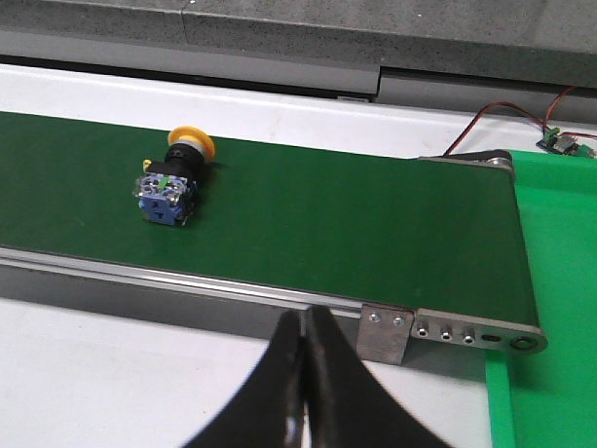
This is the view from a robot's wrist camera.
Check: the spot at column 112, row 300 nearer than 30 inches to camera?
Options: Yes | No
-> Yes
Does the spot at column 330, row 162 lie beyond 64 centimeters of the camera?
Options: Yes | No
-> No
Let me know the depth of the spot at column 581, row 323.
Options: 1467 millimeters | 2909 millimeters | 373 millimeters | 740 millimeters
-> 373 millimeters
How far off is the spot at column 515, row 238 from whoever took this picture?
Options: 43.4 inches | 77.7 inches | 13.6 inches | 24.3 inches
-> 13.6 inches
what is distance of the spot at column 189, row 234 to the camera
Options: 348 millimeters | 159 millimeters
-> 348 millimeters
